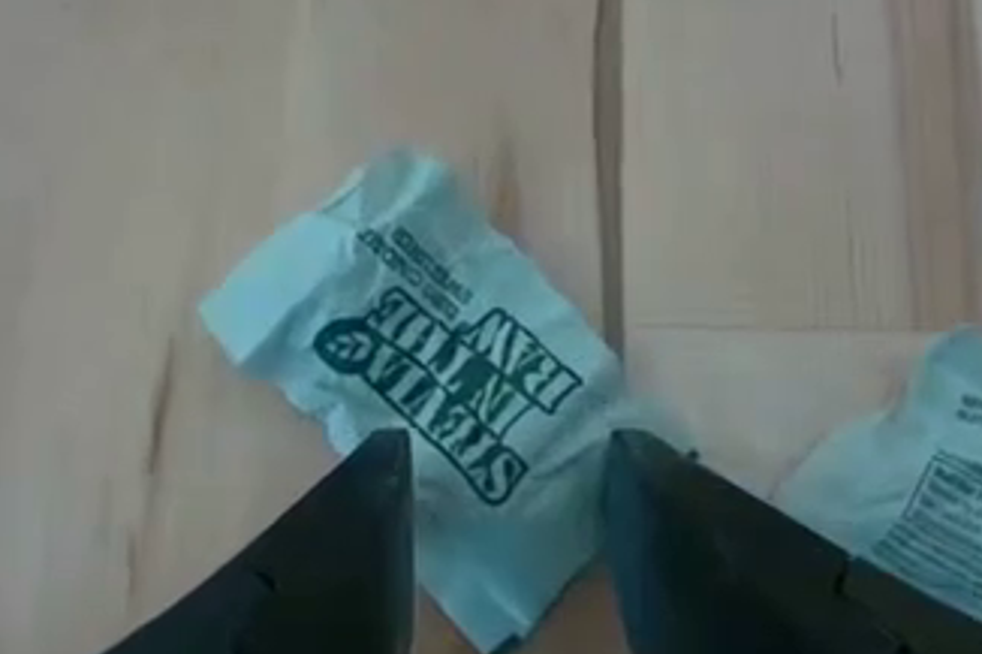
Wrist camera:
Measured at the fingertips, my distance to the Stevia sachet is 0.6 inches.
